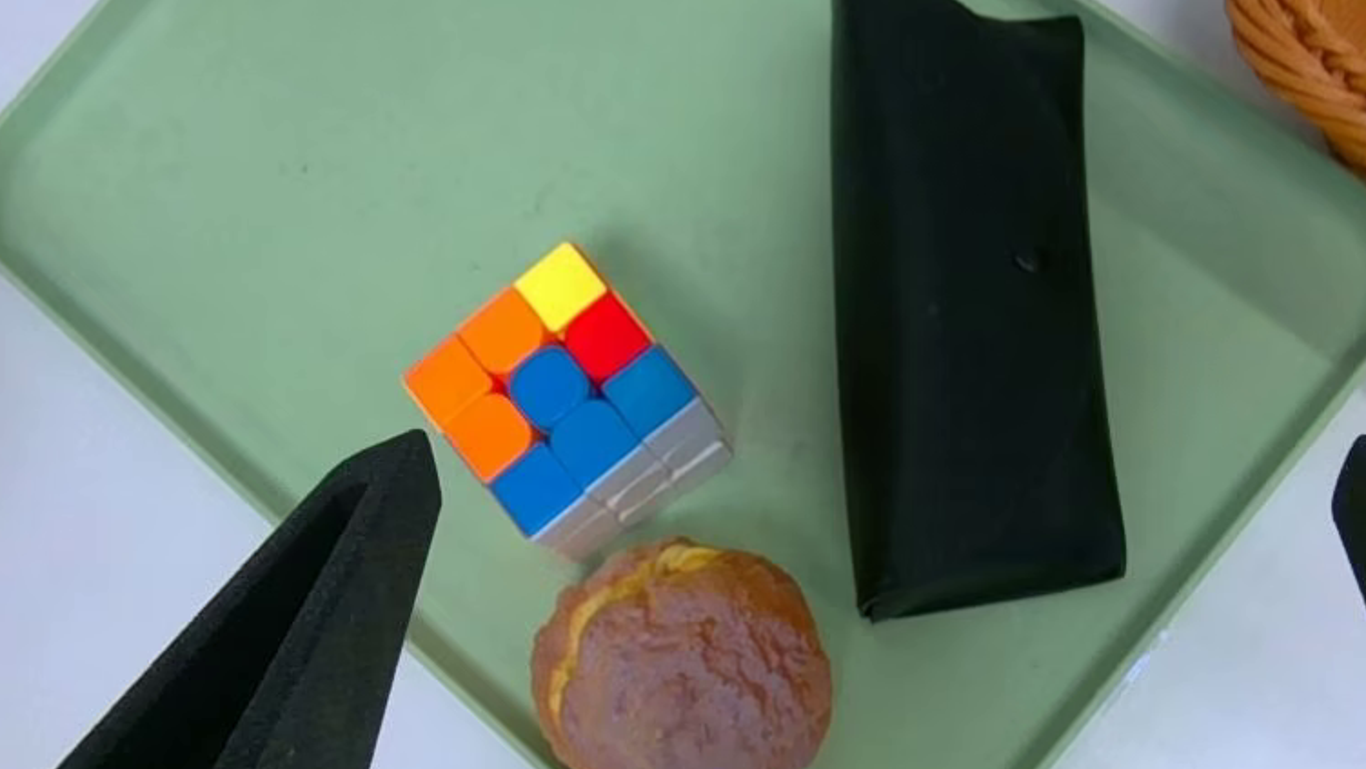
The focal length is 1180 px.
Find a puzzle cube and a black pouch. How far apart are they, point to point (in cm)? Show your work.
Puzzle cube: pixel (565, 408), depth ~ 29.2 cm
Black pouch: pixel (969, 349), depth ~ 30.0 cm
Gap in the image plane ~ 10.2 cm
Depth gap = 30.0 - 29.2 = 0.8 cm
Distance = sqrt(gap in the image plane**2 + depth gap**2) = sqrt(10.2**2 + 0.8**2) = 10.2 cm
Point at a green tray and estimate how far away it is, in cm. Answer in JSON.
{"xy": [413, 71], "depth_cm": 37.4}
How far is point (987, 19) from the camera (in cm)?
32.1
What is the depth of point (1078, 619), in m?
0.32
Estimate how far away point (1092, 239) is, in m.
0.34
